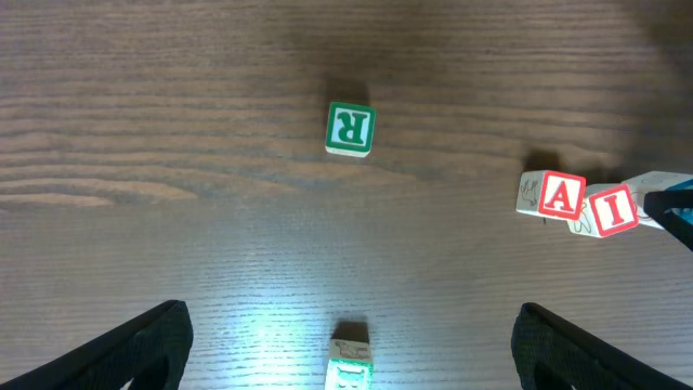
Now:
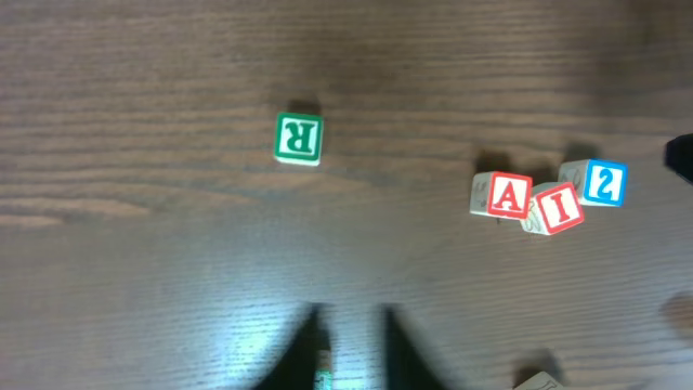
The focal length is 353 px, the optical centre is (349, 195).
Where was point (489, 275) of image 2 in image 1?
[533, 276]
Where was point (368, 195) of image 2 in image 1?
[414, 189]
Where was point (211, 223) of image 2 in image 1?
[257, 211]
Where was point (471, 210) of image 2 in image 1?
[518, 209]
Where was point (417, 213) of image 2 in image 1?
[462, 210]
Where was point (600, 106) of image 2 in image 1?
[658, 107]
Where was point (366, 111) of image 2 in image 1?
[415, 103]
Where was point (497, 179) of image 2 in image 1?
[550, 178]
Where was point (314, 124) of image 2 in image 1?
[367, 114]
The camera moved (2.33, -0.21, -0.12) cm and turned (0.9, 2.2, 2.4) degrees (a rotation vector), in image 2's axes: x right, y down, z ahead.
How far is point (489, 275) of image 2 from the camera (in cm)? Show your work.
Match in image 1: (533, 276)
Lens distortion: small
Without the rotation = (533, 276) rotated by (-0.9, -2.2, -2.4) degrees = (520, 273)
Disparity in x = 520 - 489 = 31 px
Pixels from centre = 520 - 349 = 171 px
Depth = (focal length * move right - pixels from centre * move ahead) / disparity = (353 * 2.33 - 171 * (-0.12)) / 31 = (822.49 - (-20.52)) / 31 = 843.01 / 31 = 27.2 cm
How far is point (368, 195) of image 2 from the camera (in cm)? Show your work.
Match in image 1: (414, 189)
Lens distortion: small
Without the rotation = (414, 189) rotated by (-0.9, -2.2, -2.4) degrees = (400, 192)
Disparity in x = 400 - 368 = 32 px
Pixels from centre = 400 - 349 = 51 px
Depth = (focal length * move right - pixels from centre * move ahead) / disparity = (353 * 2.33 - 51 * (-0.12)) / 32 = (822.49 - (-6.12)) / 32 = 828.61 / 32 = 25.9 cm
